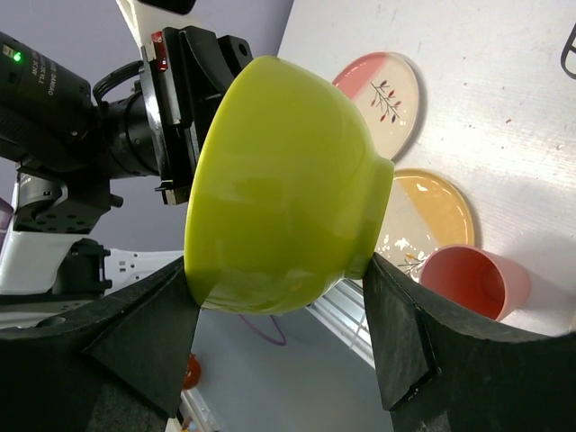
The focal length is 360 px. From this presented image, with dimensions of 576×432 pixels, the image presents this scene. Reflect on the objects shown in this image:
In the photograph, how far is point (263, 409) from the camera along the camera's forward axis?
2.413 ft

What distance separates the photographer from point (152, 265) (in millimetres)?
535

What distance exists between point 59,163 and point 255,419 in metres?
0.700

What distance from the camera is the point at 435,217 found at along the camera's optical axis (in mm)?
498

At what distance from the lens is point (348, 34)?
65.9cm

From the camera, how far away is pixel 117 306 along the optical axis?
8.5 cm

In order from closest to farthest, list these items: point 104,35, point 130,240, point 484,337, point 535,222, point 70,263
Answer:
point 484,337
point 535,222
point 70,263
point 104,35
point 130,240

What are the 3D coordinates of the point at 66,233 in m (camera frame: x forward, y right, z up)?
(0.317, -0.207, -0.017)

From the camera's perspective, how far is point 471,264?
1.297 feet

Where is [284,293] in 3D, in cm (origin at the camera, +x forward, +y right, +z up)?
(11.9, -0.3, -2.7)

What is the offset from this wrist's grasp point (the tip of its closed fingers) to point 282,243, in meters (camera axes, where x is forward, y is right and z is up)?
(-0.039, 0.001, 0.009)

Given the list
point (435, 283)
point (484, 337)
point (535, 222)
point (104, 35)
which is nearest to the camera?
point (484, 337)

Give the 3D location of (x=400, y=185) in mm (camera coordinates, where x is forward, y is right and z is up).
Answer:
(543, 163, 44)

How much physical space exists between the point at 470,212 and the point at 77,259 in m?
0.530

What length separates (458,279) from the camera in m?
0.400

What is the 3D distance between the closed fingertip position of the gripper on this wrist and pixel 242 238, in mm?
44

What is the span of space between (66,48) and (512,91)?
2.338ft

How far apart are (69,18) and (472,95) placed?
2.188 feet

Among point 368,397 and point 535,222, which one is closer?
point 535,222

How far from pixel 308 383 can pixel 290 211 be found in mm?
625

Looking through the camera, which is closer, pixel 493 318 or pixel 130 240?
pixel 493 318

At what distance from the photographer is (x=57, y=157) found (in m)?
0.237

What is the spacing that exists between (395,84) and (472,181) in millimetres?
206

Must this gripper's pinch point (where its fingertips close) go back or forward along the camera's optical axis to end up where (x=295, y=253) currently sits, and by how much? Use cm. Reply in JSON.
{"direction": "back", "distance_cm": 3.7}

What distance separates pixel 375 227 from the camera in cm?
12.6

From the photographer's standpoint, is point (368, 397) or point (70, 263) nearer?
point (70, 263)

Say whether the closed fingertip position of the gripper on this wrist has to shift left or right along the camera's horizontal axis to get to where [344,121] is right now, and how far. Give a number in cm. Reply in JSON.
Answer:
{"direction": "right", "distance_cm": 2.2}
